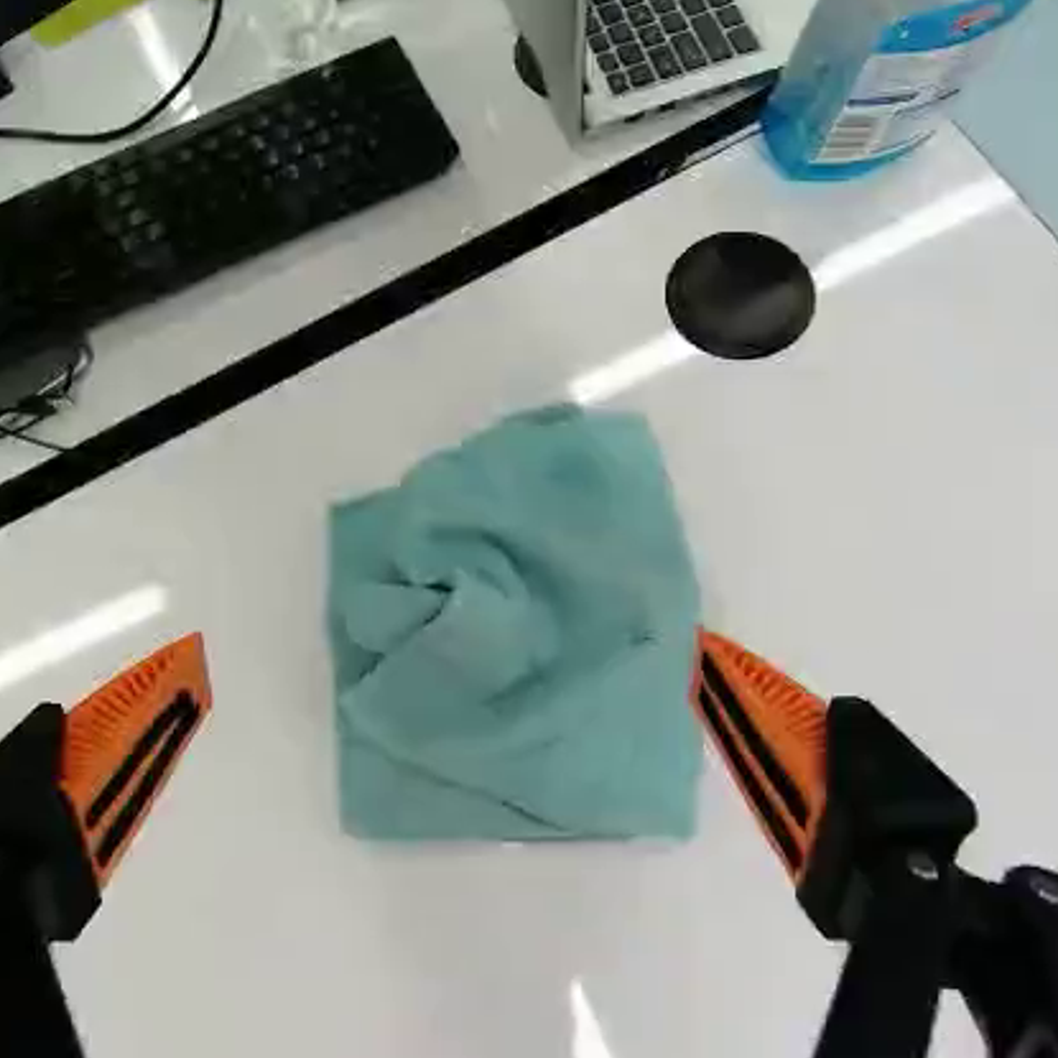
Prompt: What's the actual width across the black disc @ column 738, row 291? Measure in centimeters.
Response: about 9.0 cm

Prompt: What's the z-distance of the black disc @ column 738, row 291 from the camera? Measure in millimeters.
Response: about 385 mm

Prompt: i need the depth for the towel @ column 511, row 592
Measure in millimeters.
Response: about 309 mm

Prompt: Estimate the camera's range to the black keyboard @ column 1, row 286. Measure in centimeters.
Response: about 41.0 cm

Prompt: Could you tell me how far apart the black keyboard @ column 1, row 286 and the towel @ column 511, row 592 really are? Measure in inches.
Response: about 15.7 in

